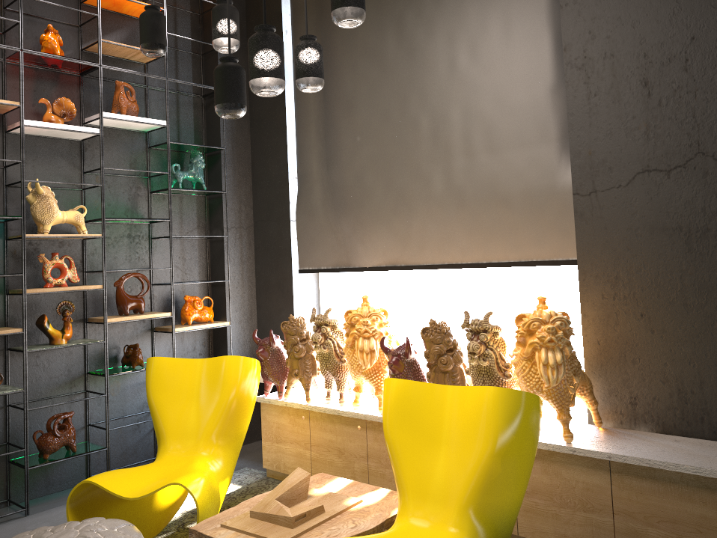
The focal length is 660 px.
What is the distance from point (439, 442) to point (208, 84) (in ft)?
12.0

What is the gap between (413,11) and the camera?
4.19m

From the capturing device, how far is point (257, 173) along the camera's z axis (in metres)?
5.27

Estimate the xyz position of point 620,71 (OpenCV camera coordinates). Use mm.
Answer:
(1261, -951, 3130)

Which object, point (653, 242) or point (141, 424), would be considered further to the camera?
point (141, 424)

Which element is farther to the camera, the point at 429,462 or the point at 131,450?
the point at 131,450

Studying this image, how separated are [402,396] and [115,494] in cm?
142

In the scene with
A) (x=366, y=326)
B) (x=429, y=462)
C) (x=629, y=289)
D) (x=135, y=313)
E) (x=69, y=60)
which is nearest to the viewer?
(x=429, y=462)

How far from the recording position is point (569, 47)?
3289mm

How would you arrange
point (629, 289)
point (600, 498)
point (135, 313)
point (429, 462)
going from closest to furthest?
point (429, 462)
point (600, 498)
point (629, 289)
point (135, 313)

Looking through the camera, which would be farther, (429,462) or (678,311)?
(678,311)

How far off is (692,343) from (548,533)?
3.50 feet

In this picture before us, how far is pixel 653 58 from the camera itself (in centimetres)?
302

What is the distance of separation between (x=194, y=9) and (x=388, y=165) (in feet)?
7.18

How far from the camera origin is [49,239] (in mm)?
4273

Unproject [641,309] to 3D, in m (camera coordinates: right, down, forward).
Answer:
(1.32, 0.19, 3.13)

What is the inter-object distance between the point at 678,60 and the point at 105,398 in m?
3.78

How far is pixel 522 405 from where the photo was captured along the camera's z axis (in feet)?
8.09

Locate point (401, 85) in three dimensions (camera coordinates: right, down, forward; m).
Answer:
(0.28, -1.21, 4.28)

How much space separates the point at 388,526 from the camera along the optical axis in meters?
2.84

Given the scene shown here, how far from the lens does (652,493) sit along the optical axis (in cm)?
277

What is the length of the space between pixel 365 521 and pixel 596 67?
2.36 meters

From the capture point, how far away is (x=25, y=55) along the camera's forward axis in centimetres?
403
